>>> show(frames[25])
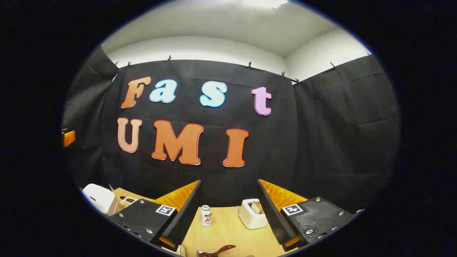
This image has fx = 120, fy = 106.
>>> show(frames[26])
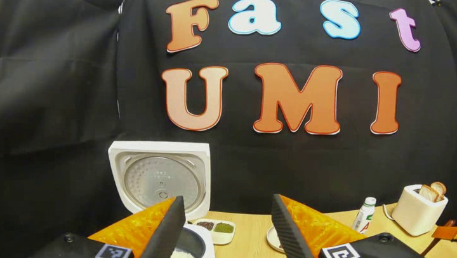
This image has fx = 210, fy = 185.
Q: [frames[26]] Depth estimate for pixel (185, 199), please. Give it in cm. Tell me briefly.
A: The photo places pixel (185, 199) at a depth of 45.9 centimeters.
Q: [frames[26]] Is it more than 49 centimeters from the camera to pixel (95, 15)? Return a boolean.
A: True
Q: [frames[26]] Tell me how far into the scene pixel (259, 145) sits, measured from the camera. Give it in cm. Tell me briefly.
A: Pixel (259, 145) is at a depth of 81.8 centimeters.
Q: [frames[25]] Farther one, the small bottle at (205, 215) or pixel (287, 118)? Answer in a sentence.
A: Looking at the small bottle at (205, 215) and pixel (287, 118), the one further back is pixel (287, 118).
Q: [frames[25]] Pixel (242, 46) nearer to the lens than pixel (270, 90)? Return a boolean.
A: False
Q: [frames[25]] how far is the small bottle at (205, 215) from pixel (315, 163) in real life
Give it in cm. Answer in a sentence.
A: As the crow flies, pixel (315, 163) to the small bottle at (205, 215) is 88.2 centimeters.
